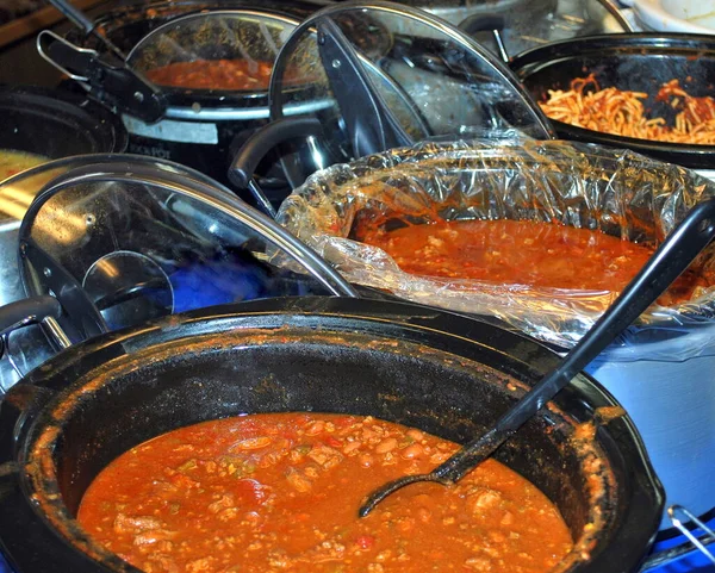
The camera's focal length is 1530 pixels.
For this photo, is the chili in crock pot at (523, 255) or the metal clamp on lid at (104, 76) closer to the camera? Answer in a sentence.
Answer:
Of the chili in crock pot at (523, 255) and the metal clamp on lid at (104, 76), the camera is closer to the chili in crock pot.
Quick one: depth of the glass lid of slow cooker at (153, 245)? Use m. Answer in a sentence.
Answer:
The distance from the camera to the glass lid of slow cooker at (153, 245) is 1.13 meters.
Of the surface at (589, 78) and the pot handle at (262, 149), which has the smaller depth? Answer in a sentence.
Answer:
Of the surface at (589, 78) and the pot handle at (262, 149), the shallower in depth is the pot handle at (262, 149).
